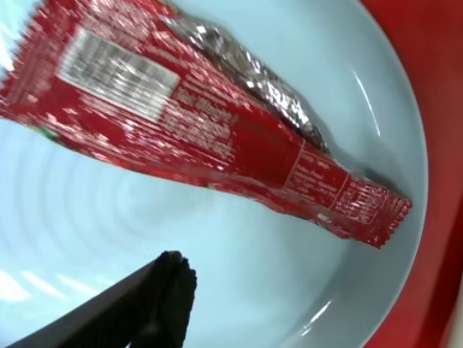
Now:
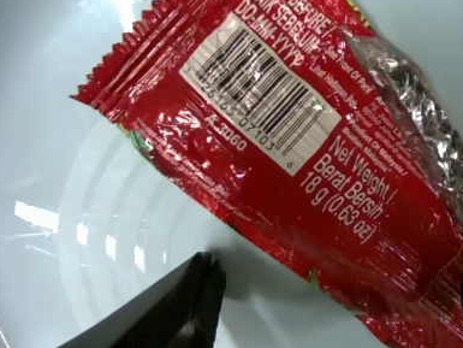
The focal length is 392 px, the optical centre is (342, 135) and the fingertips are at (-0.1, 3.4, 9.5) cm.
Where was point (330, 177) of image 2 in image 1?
[183, 117]
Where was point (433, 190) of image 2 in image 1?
[262, 108]
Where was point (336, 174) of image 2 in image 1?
[186, 113]
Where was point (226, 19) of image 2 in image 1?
[79, 33]
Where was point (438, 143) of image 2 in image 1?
[253, 74]
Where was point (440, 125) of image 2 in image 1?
[251, 62]
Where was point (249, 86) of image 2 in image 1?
[107, 71]
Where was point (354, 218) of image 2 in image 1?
[211, 141]
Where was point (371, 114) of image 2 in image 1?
[199, 68]
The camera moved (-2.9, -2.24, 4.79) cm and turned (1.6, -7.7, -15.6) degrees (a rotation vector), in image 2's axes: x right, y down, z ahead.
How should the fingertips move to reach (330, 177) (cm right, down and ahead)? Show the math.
Same point in image 1: (183, 117)
Lens distortion: small
Corrected for the turn = (183, 117) rotated by (-1.6, 7.7, 15.6) degrees = (250, 95)
Disparity in y = 95 − 177 = -82 px
Pixels from centre = 95 − 135 = -40 px
Depth = (focal length × move down − pixels from centre × move ahead) / disparity = (392 × (-2.24) − (-40) × 4.79) / (-82) = (-878.08 − (-191.6)) / (-82) = -686.48 / (-82) = 8.4 cm
Right of the camera = (x − centre x) × depth / focal length = (330 − 342) × 8.4 / 392 = -0.3 cm
Down from the camera = (y − centre y) × depth / focal length = (177 − 135) × 8.4 / 392 = 0.9 cm
Offset = (right, down, depth) − fingertips = (-0.3, 0.9, 8.4) − (-0.1, 3.4, 9.5) = (-0.2, -2.5, -1.1) cm
Between the fingers? no
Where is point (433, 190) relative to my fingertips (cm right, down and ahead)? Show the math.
Same point in image 1: (262, 108)
Lens distortion: small
Corrected for the turn = (262, 108) rotated by (-1.6, 7.7, 15.6) degrees = (324, 106)
Disparity in x = 324 − 433 = -109 px
Pixels from centre = 324 − 342 = -18 px
Depth = (focal length × move right − pixels from centre × move ahead) / disparity = (392 × (-2.9) − (-18) × 4.79) / (-109) = (-1136.8 − (-86.22)) / (-109) = -1050.58 / (-109) = 9.6 cm
Right of the camera = (x − centre x) × depth / focal length = (433 − 342) × 9.6 / 392 = 2.2 cm
Down from the camera = (y − centre y) × depth / focal length = (190 − 135) × 9.6 / 392 = 1.3 cm
Offset = (right, down, depth) − fingertips = (2.2, 1.3, 9.6) − (-0.1, 3.4, 9.5) = (2.3, -2.1, 0.1) cm
Between the fingers? maybe
